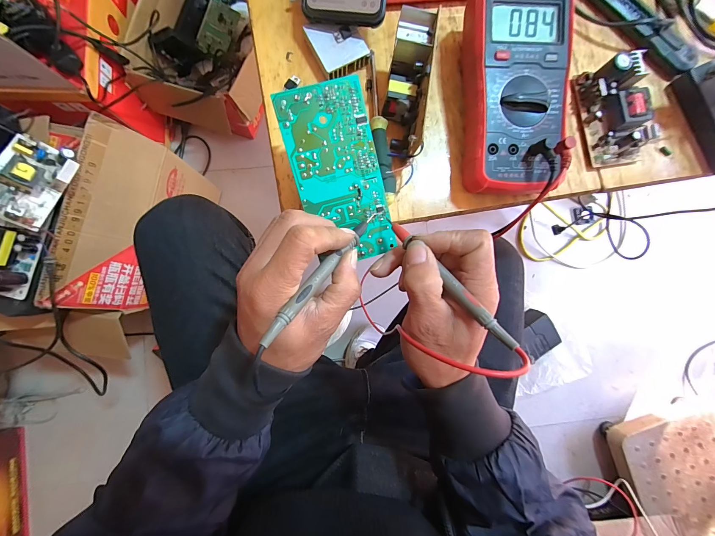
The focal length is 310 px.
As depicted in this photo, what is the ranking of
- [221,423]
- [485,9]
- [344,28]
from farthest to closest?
[344,28]
[485,9]
[221,423]

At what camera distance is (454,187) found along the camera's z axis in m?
0.31

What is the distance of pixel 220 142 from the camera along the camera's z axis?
0.86 metres

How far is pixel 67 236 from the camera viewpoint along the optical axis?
467 mm

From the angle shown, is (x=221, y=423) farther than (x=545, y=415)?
No

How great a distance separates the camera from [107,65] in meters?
0.62

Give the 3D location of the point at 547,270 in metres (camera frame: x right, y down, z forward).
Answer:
(0.552, 0.008, 0.887)

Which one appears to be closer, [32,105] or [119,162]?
[119,162]

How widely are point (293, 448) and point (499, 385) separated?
278mm

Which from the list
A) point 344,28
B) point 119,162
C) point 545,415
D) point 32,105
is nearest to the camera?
point 344,28

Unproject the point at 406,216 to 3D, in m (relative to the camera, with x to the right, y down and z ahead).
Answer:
(0.049, -0.052, 0.307)

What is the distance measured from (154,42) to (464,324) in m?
0.93

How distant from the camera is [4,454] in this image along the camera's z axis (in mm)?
727

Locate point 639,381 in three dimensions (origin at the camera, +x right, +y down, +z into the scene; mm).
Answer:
(799, 322, 863)

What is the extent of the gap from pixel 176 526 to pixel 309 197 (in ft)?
0.89

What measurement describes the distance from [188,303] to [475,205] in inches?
12.95

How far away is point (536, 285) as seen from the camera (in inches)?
34.28

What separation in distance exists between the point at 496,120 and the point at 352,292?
0.667ft

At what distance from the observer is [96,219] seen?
0.49 m

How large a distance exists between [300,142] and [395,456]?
34.5 cm

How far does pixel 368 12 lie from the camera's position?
0.28m

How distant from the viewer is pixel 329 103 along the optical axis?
9.70 inches

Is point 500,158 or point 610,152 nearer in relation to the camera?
point 500,158
